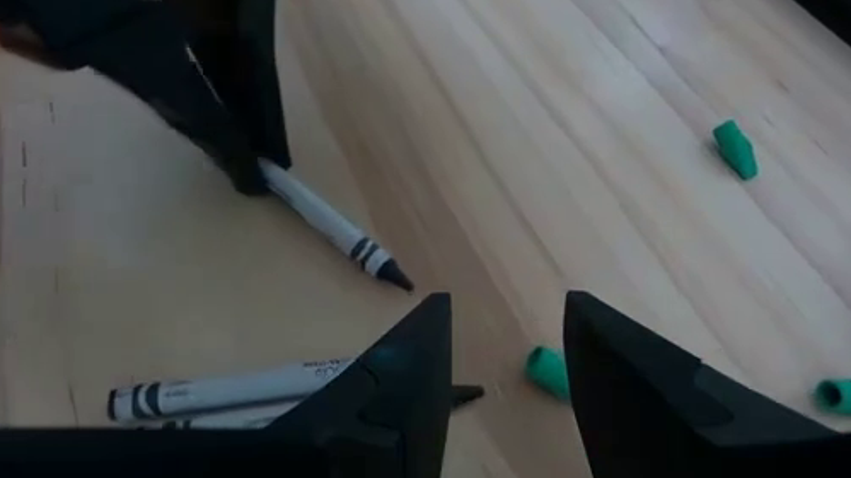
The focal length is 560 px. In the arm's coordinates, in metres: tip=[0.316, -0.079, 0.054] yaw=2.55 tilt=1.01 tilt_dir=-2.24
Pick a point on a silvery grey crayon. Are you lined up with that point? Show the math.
Silvery grey crayon: at (367, 253)
Going straight down, the gripper lands at: (464, 413)
Error right in the picture ~ -0.032 m
Error up in the picture ~ 0.050 m
Picture right, in the arm's axes = (cos(yaw), sin(yaw)) = (cos(2.55), sin(2.55)) = (-0.830, 0.558)
Picture up, in the arm's axes = (-sin(yaw), cos(yaw)) = (-0.558, -0.830)
Move = error right * picture right + error up * picture up = -0.032 * (-0.830, 0.558) + 0.050 * (-0.558, -0.830) = (-0.001, -0.059) m
New position = tip + move = (0.316, -0.079) + (-0.001, -0.059) = (0.315, -0.138) m
Length of the move = sqrt((-0.001)**2 + (-0.059)**2) = 0.059 m
Lined up (within 0.02 m)? 0.059 >= 0.02, so no
